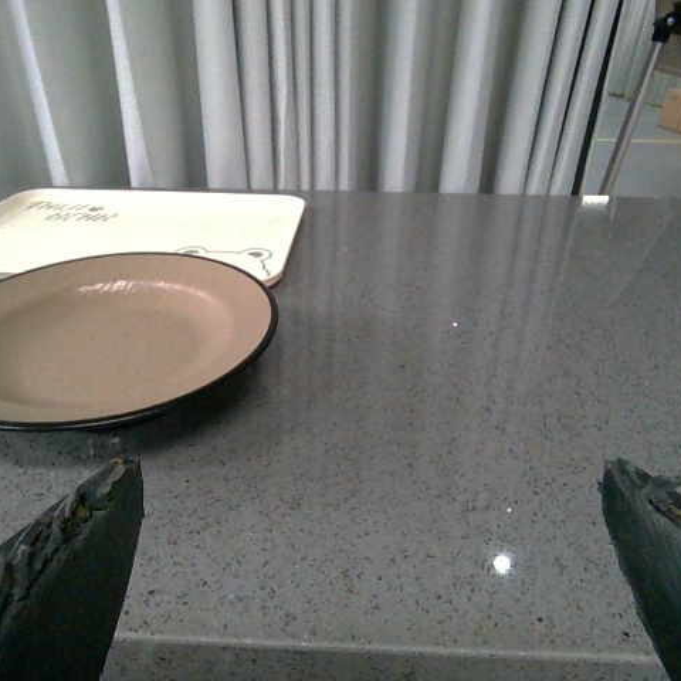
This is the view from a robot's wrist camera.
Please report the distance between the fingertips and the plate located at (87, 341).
33.8 centimetres
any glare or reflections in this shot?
Yes, the polished surface shows small bright light spots and soft reflections.
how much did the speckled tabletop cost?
can't tell from the photo
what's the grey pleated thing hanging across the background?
a curtain
